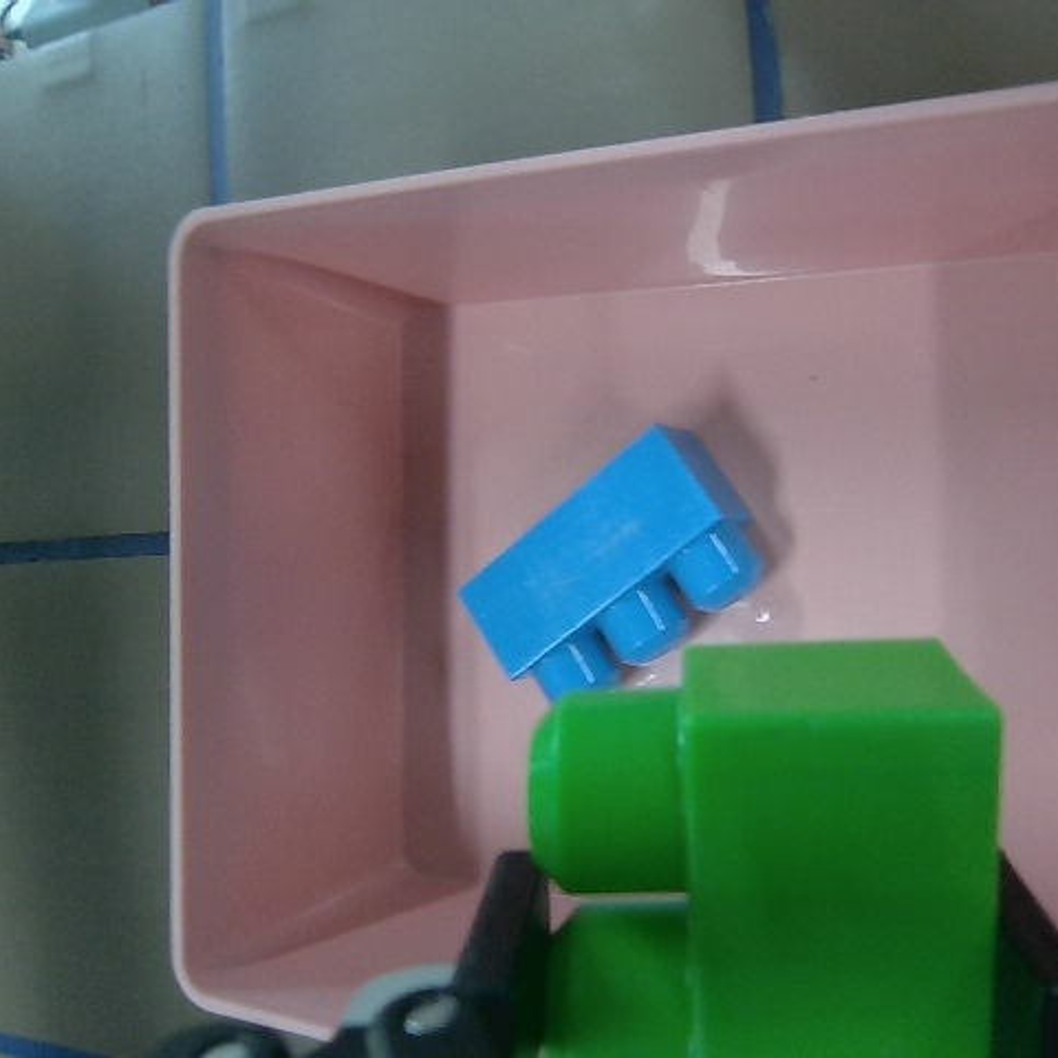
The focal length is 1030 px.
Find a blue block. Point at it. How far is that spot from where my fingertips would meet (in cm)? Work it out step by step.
Where the fingertips would meet: pixel (747, 898), depth ≈ 16.0 cm
Blue block: pixel (587, 594), depth ≈ 33.3 cm
Forward = object depth − fingertip depth = 33.3 − 16.0 = 17.3 cm
Right of the fingertips ≈ -3.9 cm
Down from the fingertips ≈ -3.7 cm
Total distance = √(forward² + right² + down²) = √(17.3² + (-3.9)² + (-3.7)²) = 18.1 cm
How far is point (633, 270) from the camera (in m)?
0.343
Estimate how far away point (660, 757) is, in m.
0.132
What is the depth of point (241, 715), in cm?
33.3
